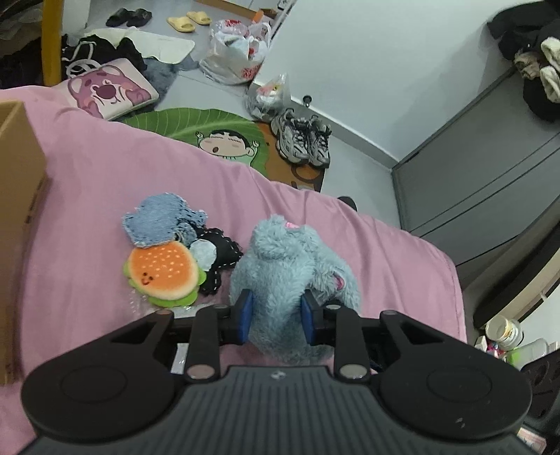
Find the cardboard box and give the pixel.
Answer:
[18, 182]

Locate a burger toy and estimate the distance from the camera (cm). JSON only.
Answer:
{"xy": [163, 271], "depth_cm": 17.0}

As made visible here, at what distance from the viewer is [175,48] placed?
3.284 feet

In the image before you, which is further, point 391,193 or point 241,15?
point 241,15

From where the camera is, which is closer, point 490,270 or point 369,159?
point 490,270

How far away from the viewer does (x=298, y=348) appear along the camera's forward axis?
139mm

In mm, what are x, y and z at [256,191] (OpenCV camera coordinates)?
(-22, -45, 271)

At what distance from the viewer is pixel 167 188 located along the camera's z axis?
0.228 metres

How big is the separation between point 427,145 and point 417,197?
0.990 feet

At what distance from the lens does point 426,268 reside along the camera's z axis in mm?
342

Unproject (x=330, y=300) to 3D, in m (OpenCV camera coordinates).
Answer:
(0.029, 0.035, 0.136)

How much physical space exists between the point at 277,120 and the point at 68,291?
99.7 cm

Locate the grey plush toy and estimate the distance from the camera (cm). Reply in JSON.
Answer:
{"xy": [291, 266], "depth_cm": 13.8}

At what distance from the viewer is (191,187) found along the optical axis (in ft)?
0.787

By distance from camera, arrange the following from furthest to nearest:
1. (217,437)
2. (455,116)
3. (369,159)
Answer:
(369,159), (455,116), (217,437)

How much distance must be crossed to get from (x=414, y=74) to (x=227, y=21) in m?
1.013

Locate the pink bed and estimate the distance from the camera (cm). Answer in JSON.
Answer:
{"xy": [88, 196], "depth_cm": 18.7}

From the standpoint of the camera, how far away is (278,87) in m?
0.929

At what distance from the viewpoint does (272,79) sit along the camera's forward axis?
935 millimetres

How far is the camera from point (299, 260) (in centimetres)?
14.0

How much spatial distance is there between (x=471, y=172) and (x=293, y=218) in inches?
40.75
